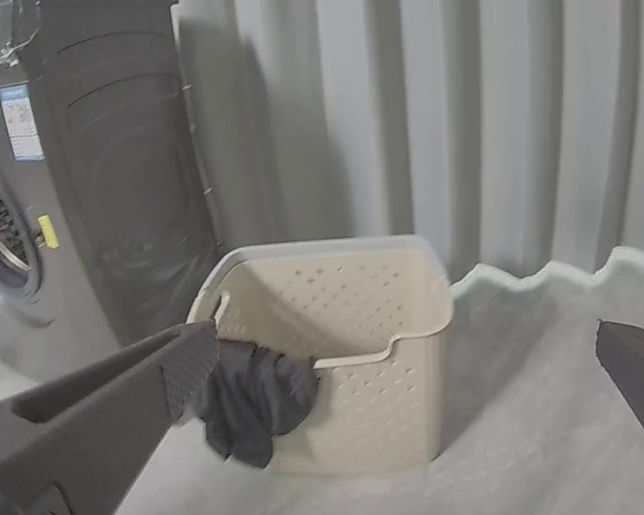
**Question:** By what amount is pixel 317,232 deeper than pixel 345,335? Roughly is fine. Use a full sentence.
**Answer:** Taking pixel 345,335 as the reference, pixel 317,232 is farther away by 29 cm.

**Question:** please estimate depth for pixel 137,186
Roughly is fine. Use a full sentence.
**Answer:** Judging by eye, pixel 137,186 is 74 cm from the camera.

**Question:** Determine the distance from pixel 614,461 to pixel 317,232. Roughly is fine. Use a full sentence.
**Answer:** Going straight from pixel 614,461 to pixel 317,232 covers 88 cm.

